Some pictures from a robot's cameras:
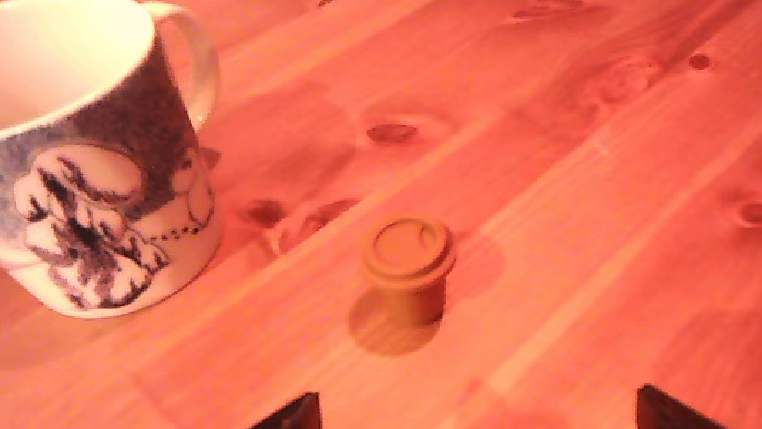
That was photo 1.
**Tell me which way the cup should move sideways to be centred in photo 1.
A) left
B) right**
B

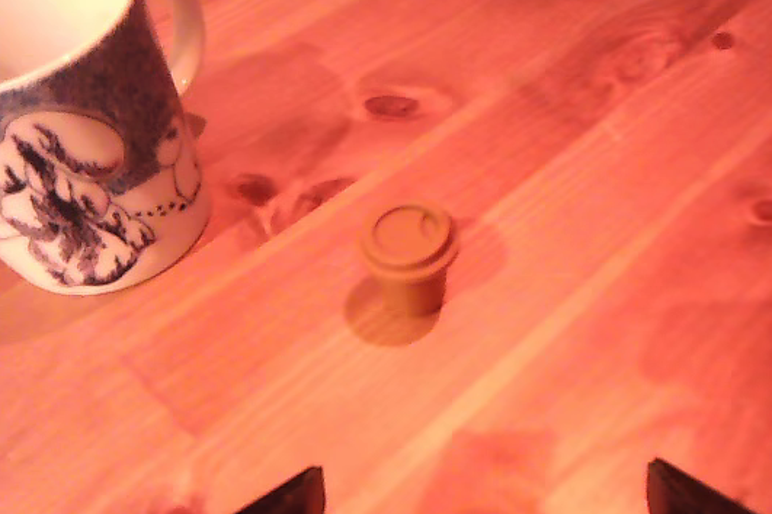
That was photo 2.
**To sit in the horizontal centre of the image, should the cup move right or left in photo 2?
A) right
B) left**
A

